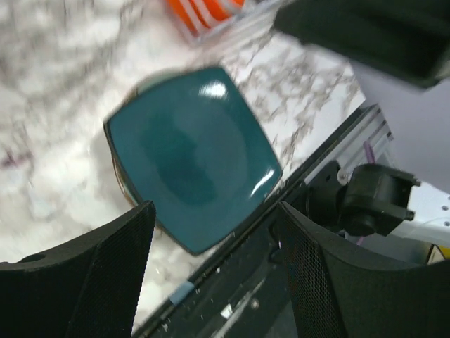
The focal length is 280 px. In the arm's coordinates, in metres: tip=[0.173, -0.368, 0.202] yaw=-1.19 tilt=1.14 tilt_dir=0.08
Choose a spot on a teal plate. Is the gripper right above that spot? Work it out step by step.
Teal plate: at (190, 155)
Spot straight below the gripper: (130, 215)
Offset right in the picture ~ 0.054 m
Offset up in the picture ~ 0.068 m
Picture right, in the arm's axes = (cos(yaw), sin(yaw)) = (cos(-1.19), sin(-1.19)) = (0.372, -0.928)
Picture up, in the arm's axes = (-sin(yaw), cos(yaw)) = (0.928, 0.372)
Move = offset right * picture right + offset up * picture up = 0.054 * (0.372, -0.928) + 0.068 * (0.928, 0.372) = (0.083, -0.025) m
New position = tip + move = (0.173, -0.368) + (0.083, -0.025) = (0.256, -0.393) m
Distance to move = sqrt(0.083**2 + (-0.025)**2) = 0.087 m
Lined up (within 0.02 m)? 0.087 >= 0.02, so no
